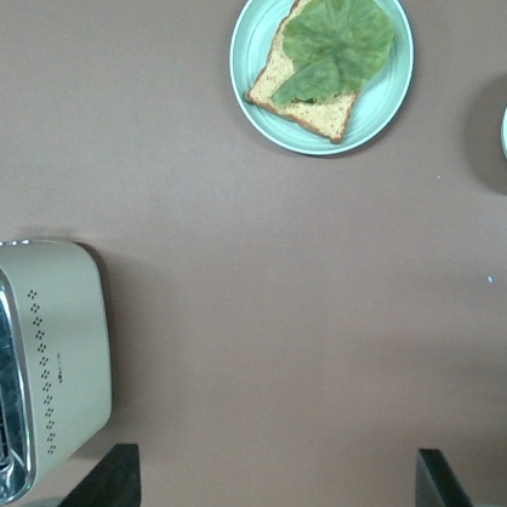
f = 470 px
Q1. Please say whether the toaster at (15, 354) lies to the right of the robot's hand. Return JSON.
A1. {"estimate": false}

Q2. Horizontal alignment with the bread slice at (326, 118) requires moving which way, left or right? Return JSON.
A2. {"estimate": "right"}

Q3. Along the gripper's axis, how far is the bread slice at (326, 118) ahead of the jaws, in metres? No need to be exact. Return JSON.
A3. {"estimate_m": 0.38}

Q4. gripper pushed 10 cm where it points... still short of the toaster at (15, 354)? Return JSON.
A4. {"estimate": true}

